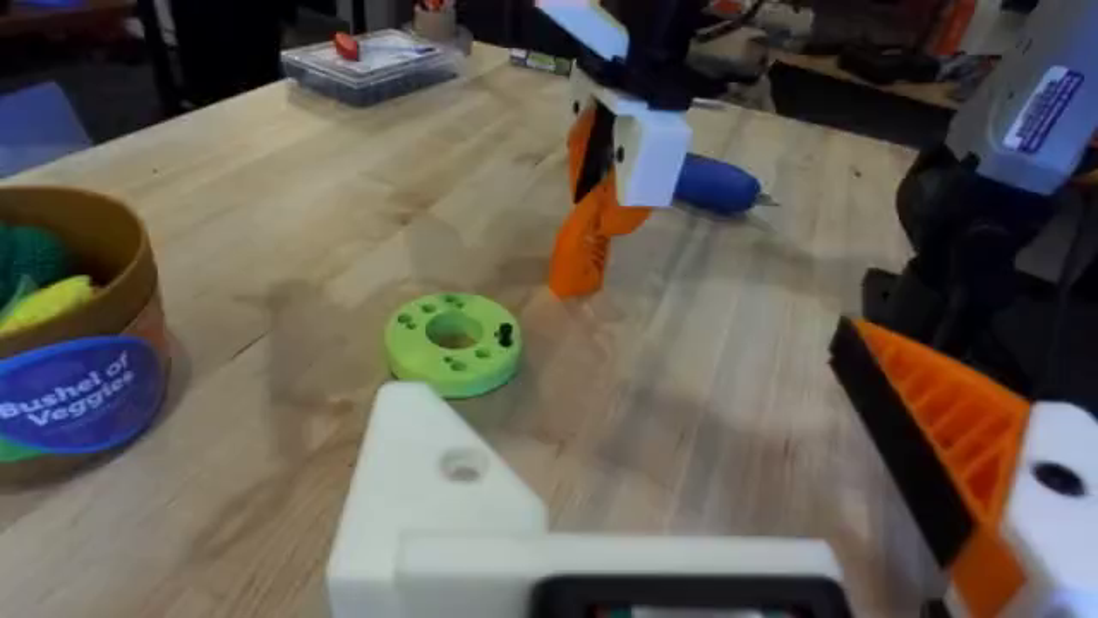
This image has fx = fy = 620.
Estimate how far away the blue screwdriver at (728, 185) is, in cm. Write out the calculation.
Actual span ≈ 5.1 cm
Opposite edges: (719, 215), (735, 165)
Span in pixels = √((735 - 719)² + (215 - 165)²) = 52 px
Depth = focal length · actual span / span in pixels = 620 · 5.1 / 52 = 60.8 cm
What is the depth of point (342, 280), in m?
0.47
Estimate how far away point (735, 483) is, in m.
0.36
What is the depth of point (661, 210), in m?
0.62
